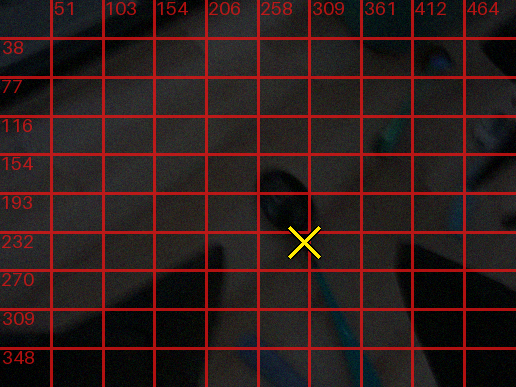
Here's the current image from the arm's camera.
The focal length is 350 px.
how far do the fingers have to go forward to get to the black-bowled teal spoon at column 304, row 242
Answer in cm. 14.7 centimetres
